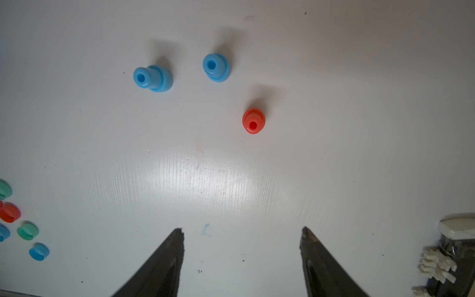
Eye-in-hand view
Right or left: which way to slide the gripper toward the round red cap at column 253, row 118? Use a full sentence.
To center on the round red cap at column 253, row 118, the arm must translate right.
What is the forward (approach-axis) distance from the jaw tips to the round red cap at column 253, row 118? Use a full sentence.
Along the tool axis, the round red cap at column 253, row 118 sits beyond the tool tip by 0.101 meters.
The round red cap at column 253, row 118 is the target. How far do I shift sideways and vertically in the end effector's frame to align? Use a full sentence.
Aligning the claw with the round red cap at column 253, row 118 in gripper coordinates takes 0.011 meters to the right and 0.035 meters up.
